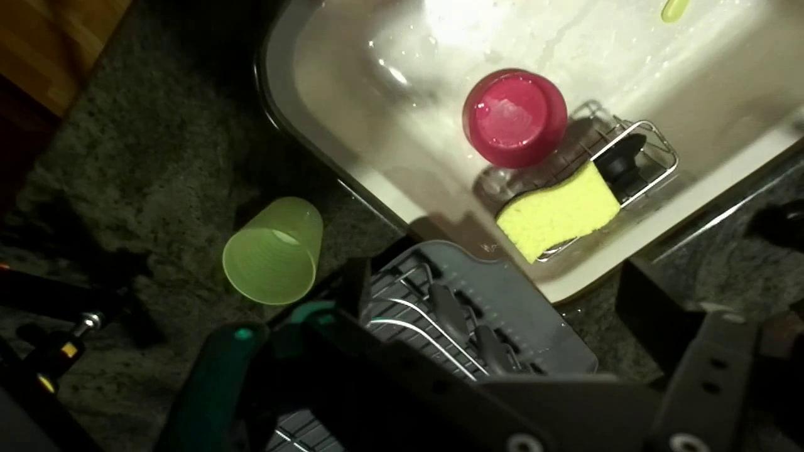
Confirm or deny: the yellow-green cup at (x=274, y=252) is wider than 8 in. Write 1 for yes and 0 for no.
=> 0
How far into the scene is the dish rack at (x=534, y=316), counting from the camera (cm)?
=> Close to 46.1 cm.
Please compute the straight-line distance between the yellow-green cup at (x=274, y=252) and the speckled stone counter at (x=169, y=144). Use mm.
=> My estimate is 147 mm.
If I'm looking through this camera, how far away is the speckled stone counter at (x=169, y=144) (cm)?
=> It's roughly 41.8 cm from the lens.
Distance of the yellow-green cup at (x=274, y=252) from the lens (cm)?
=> I'd say 38.0 cm.
